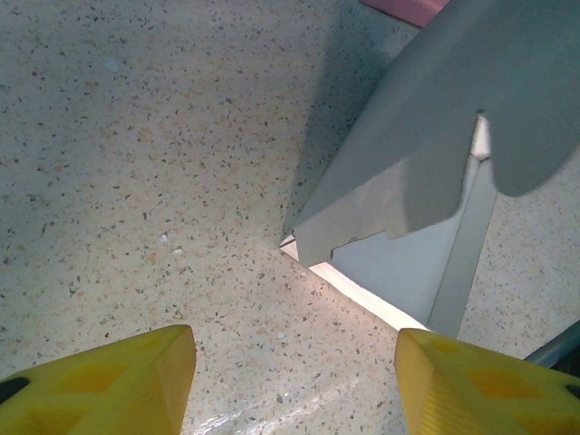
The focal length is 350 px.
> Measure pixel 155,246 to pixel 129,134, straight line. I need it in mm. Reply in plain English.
A string stretched from pixel 155,246 to pixel 129,134 would measure 68 millimeters.
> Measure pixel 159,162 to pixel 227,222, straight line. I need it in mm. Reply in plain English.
A string stretched from pixel 159,162 to pixel 227,222 would measure 53 millimeters.
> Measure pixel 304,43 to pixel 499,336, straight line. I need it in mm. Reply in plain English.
A string stretched from pixel 304,43 to pixel 499,336 would measure 291 millimeters.
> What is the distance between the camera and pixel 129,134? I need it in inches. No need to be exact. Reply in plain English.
The range from the camera to pixel 129,134 is 8 inches.
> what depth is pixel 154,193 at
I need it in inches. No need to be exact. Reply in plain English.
Measured from the camera, pixel 154,193 is 8 inches away.
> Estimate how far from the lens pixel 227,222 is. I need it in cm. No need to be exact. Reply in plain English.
Relative to the camera, pixel 227,222 sits at a depth of 22 centimeters.
